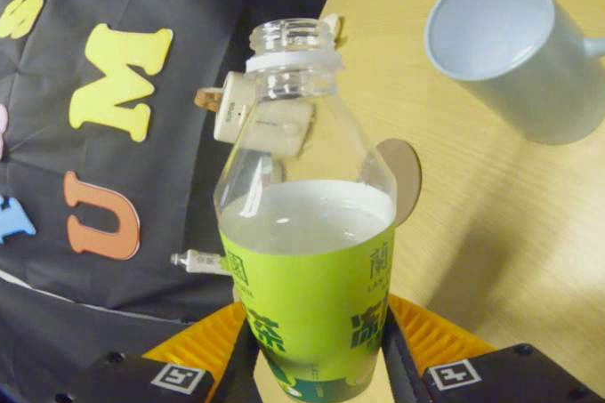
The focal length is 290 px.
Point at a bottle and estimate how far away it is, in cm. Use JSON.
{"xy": [307, 183], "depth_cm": 8.2}
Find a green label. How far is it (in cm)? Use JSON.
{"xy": [315, 294], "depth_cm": 8.3}
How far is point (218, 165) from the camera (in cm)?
72.7
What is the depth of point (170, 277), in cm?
80.3
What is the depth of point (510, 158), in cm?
17.4
